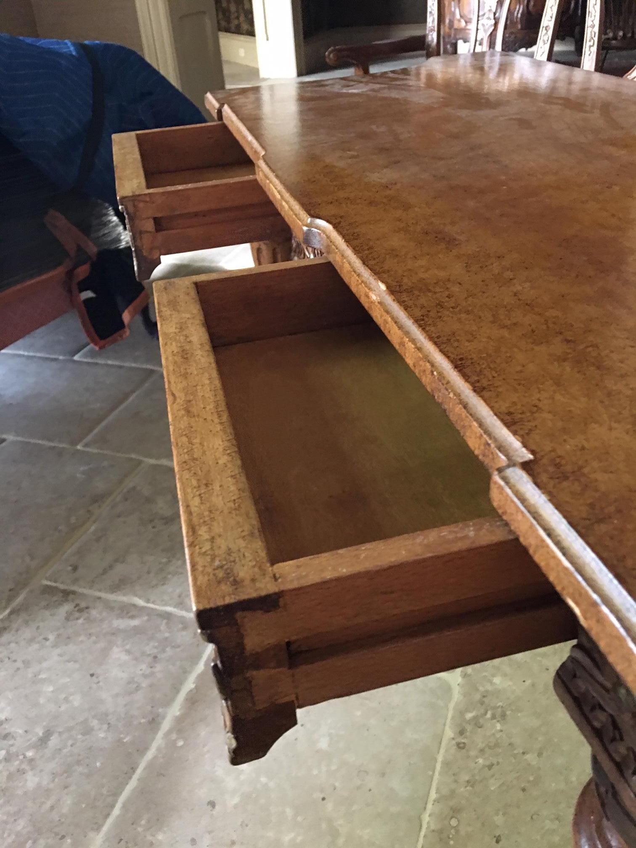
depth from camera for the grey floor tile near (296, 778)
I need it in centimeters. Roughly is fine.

Somewhere near 122 centimeters.

